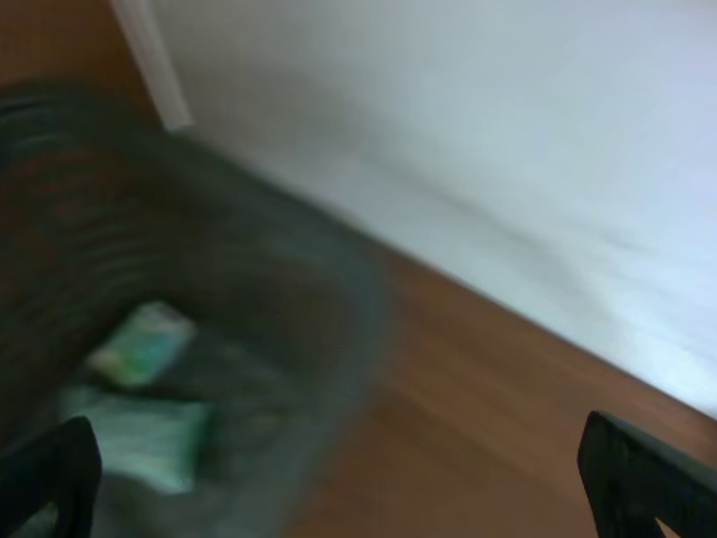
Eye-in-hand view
What distance separates the spot at pixel <103, 42> from the camera?
a. 52 cm
b. 77 cm

a

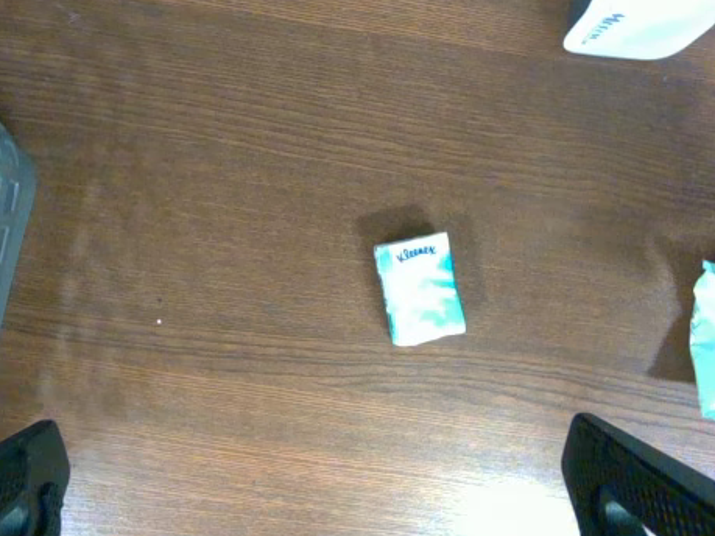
What distance separates the spot at pixel <444, 142> from the camera?
a. 64 cm
b. 104 cm
c. 40 cm

c

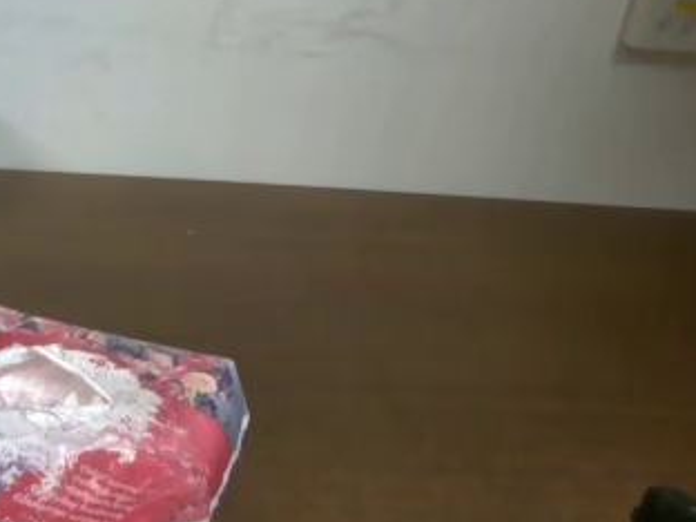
What distance separates the spot at pixel <34, 148> from the camera?
a. 82 cm
b. 41 cm
c. 29 cm
d. 58 cm

d

